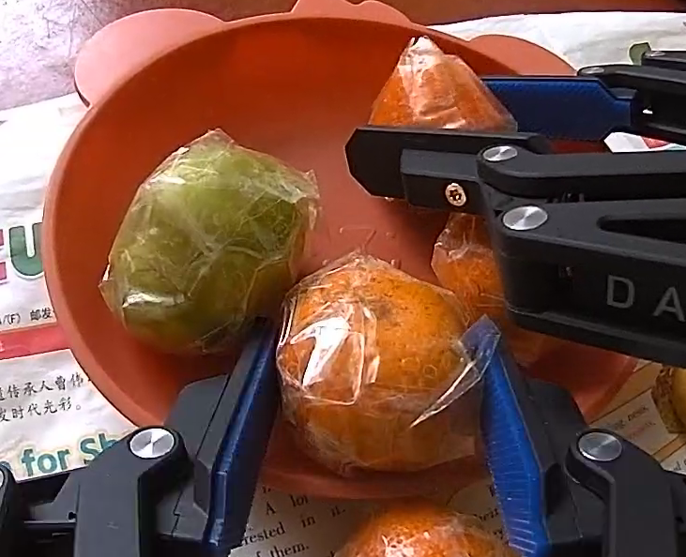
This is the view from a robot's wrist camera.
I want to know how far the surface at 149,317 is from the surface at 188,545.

roughly 5.0 centimeters

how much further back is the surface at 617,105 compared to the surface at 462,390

Roughly 3.4 centimeters.

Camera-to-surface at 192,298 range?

I'd say 10.8 centimeters.

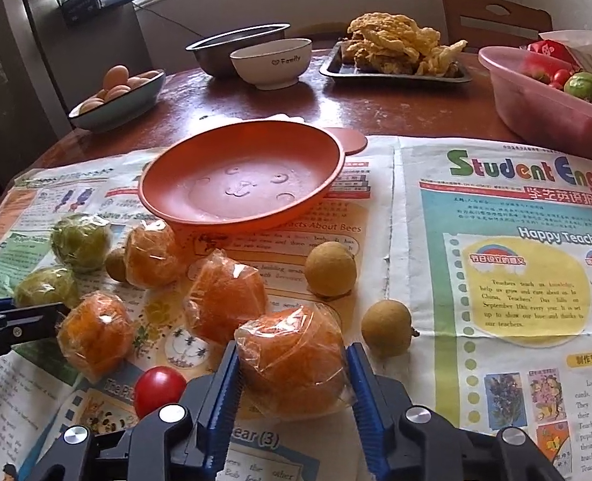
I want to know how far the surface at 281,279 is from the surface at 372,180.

roughly 10.3 centimeters

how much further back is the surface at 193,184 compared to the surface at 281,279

Roughly 7.8 centimeters.

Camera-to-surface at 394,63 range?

I'd say 38.8 centimeters.

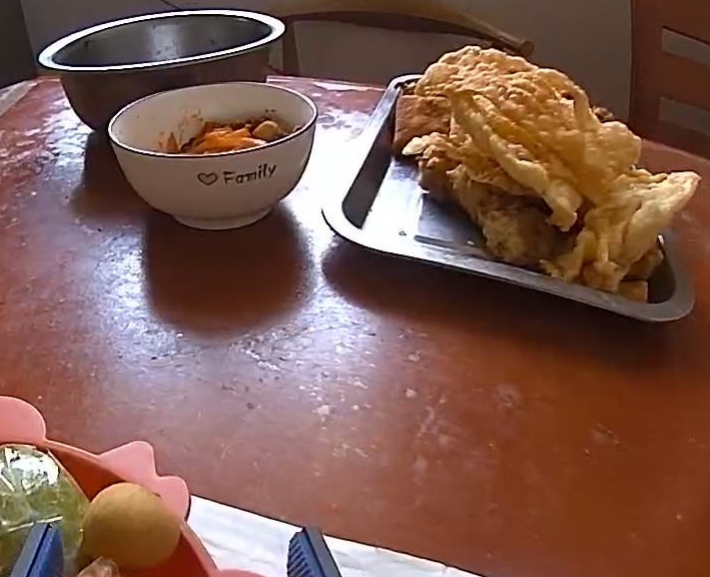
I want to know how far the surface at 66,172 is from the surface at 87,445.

roughly 25.6 centimeters

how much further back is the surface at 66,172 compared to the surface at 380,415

Roughly 15.9 centimeters.

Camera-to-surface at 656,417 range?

I'd say 25.0 centimeters.

